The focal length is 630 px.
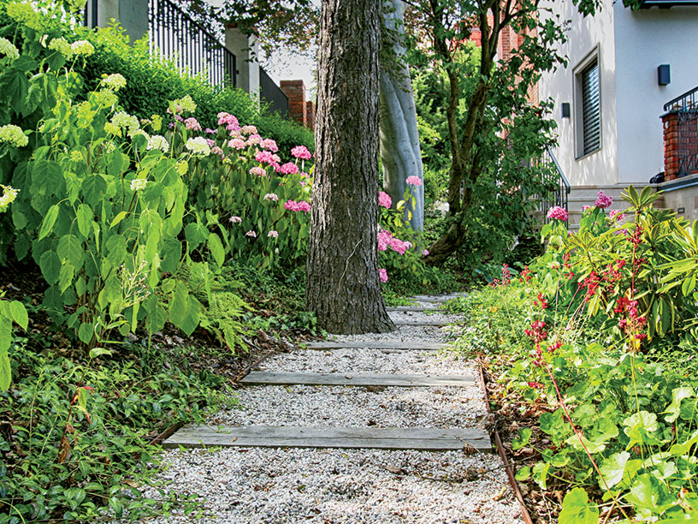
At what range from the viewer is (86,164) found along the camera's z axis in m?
2.57

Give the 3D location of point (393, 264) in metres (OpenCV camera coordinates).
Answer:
(0.48, 0.03, 6.80)

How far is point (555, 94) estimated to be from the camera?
46.8 ft

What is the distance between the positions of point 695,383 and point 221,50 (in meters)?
10.3

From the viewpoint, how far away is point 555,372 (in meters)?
2.00

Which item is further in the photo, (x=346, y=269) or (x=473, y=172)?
(x=473, y=172)

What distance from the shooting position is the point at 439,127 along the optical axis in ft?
55.4

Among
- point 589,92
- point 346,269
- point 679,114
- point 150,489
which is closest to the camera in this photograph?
point 150,489

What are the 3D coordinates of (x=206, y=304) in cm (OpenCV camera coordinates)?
(-83, 25, 367)

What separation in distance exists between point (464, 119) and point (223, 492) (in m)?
6.85

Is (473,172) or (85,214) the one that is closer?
(85,214)

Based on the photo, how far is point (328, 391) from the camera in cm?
293

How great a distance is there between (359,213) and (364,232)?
0.44 feet

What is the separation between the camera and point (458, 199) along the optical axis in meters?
8.31

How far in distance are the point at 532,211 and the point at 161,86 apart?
5.77 meters

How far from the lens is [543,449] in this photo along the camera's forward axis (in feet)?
6.79

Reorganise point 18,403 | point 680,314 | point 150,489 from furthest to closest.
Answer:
point 680,314
point 18,403
point 150,489

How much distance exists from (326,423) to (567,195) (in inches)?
310

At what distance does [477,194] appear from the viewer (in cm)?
795

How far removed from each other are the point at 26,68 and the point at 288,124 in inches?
320

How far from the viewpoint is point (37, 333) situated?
2693 millimetres

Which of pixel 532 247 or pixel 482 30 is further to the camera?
pixel 532 247

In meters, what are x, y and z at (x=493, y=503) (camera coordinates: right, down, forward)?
(0.40, 0.67, 1.73)
